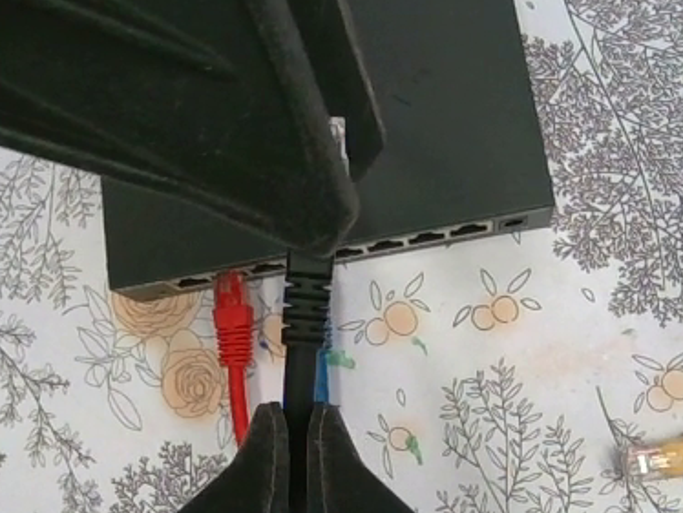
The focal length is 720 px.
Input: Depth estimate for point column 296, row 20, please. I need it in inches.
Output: 5.5
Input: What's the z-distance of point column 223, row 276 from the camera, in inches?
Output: 10.2
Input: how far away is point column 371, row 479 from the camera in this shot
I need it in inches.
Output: 3.9
